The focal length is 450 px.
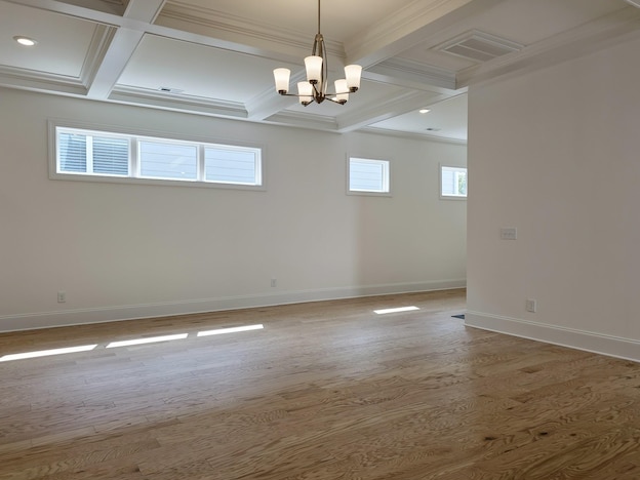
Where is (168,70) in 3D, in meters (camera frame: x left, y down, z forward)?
(1.60, -1.80, 4.72)

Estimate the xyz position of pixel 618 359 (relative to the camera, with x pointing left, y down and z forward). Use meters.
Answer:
(-2.53, 1.01, 3.78)

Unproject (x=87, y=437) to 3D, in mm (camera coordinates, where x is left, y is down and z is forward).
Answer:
(1267, 1077, 2441)

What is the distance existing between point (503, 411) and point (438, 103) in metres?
4.15

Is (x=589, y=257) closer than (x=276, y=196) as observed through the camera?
Yes

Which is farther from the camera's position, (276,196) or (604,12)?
(276,196)

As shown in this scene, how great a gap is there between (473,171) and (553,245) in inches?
48.3

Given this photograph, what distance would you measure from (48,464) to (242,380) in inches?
56.0

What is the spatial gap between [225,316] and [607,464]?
179 inches

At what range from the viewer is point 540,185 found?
442 centimetres

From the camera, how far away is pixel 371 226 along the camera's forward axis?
25.0 ft

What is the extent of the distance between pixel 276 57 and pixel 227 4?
2.39 feet

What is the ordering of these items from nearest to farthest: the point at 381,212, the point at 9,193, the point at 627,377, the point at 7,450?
the point at 7,450 < the point at 627,377 < the point at 9,193 < the point at 381,212

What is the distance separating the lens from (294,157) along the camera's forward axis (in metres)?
6.85

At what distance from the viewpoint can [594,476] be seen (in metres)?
2.01

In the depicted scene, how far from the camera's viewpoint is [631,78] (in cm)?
373

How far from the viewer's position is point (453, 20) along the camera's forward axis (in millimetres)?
3320

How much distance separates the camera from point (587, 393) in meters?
3.03

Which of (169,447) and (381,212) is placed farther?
(381,212)

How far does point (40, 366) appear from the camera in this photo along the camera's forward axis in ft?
12.2

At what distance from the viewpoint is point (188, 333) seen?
4.89 m

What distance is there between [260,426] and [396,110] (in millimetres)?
4483

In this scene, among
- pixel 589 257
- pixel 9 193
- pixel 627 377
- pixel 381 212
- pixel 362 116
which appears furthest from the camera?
pixel 381 212
